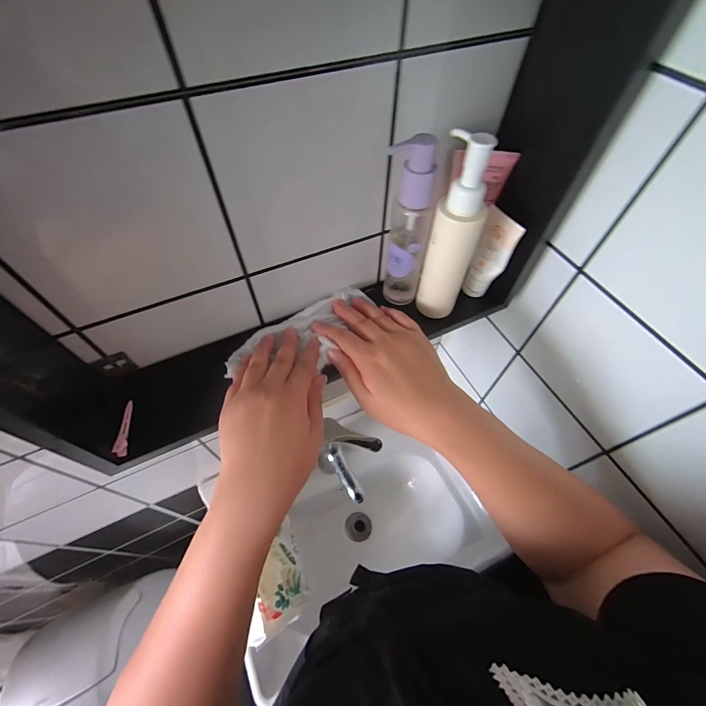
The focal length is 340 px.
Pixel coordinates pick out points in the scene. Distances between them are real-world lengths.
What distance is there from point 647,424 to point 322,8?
1.596 feet

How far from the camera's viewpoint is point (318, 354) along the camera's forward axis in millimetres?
353

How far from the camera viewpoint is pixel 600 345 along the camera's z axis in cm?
35.1

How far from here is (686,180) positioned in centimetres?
28.0

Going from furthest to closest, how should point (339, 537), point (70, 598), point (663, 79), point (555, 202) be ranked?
point (70, 598) > point (339, 537) > point (555, 202) > point (663, 79)

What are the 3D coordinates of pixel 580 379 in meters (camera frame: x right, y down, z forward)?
(0.258, 0.030, 0.390)

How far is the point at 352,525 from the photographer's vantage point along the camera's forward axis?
780 mm

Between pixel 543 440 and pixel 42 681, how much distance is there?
0.93 m

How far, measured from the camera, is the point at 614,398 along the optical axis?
36.1cm

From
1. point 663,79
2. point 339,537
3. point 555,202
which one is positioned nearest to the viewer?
point 663,79

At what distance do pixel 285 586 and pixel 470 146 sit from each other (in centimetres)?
65.2

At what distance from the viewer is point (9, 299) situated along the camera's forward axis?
24.5 centimetres

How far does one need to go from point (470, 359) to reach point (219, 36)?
0.51 meters

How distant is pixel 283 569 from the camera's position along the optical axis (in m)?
0.57

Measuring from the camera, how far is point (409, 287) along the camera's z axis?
0.38 m

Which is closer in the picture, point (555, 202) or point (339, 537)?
point (555, 202)

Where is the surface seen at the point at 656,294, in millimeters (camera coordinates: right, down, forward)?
(336, -65, 380)

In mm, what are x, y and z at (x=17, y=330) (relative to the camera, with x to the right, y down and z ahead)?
(-234, -16, 240)

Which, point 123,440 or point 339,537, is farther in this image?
point 339,537

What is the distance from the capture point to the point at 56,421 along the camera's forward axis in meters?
0.25

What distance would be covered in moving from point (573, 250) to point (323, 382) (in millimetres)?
277

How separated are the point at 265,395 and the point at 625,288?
433 millimetres

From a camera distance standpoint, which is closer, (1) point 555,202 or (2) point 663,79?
(2) point 663,79
